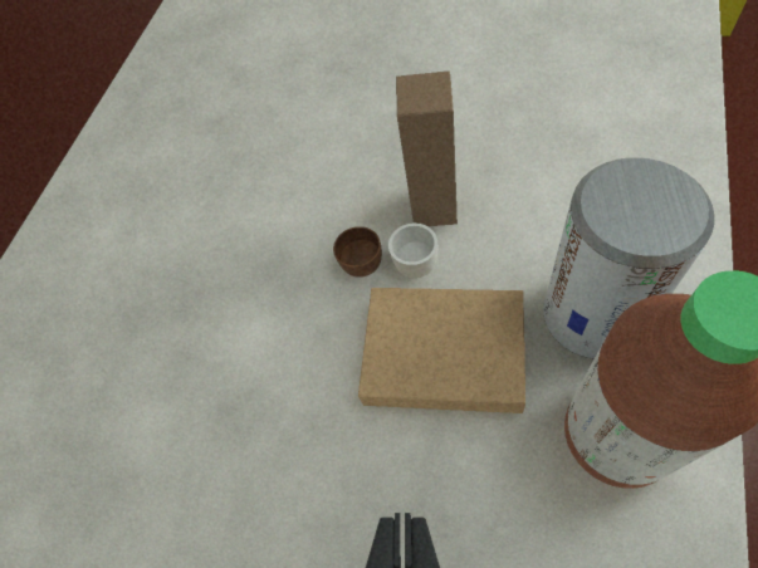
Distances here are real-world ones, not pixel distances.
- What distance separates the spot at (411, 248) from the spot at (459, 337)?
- 89 mm
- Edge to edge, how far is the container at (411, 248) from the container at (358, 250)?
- 6 mm
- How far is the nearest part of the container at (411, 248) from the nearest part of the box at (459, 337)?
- 17 mm
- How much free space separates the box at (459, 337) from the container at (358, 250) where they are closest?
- 20 mm
